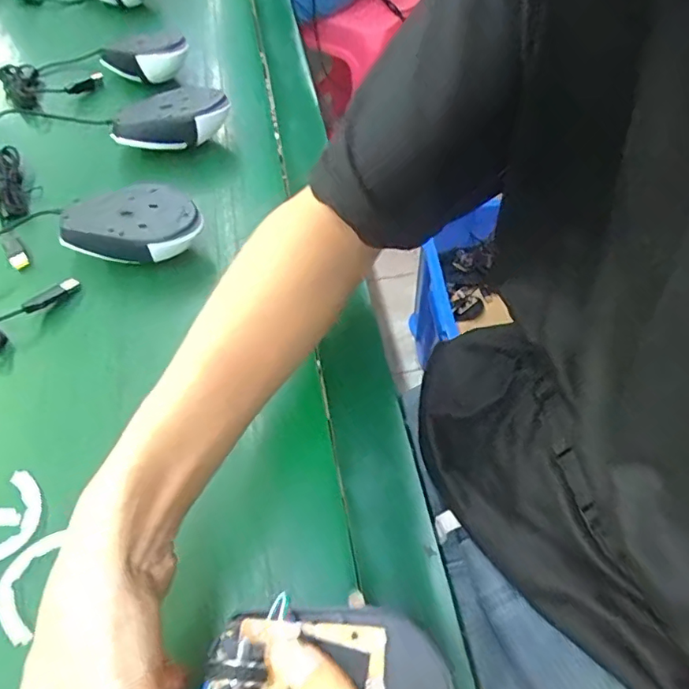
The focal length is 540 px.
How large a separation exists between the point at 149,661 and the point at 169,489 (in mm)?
69

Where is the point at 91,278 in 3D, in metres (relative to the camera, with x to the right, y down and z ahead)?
(-0.214, -0.056, 0.460)

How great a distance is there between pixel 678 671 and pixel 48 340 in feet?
1.58

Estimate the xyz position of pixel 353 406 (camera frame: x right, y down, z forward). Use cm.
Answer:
(0.7, 4.5, 39.1)

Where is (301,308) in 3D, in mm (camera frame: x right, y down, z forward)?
(-25, -21, 319)

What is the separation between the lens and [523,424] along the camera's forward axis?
0.39 m

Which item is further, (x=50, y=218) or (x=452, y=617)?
(x=50, y=218)

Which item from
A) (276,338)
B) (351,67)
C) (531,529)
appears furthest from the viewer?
(351,67)

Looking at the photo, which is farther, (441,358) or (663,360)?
(441,358)

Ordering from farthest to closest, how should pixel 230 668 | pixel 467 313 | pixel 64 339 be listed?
pixel 467 313, pixel 64 339, pixel 230 668

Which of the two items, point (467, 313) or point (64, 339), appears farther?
point (467, 313)

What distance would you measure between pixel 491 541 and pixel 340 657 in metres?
0.14

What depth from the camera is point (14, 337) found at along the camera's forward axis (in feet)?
1.43

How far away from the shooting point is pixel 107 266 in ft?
1.50

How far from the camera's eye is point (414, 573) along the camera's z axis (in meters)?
0.32

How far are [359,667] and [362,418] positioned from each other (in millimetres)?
167

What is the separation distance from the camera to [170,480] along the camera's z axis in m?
0.25

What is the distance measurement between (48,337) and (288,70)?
414 mm

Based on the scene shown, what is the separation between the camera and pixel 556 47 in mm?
235

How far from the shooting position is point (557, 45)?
9.20 inches

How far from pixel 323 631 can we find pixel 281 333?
6.07 inches

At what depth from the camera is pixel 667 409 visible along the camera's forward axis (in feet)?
0.85

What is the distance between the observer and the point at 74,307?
0.45 metres
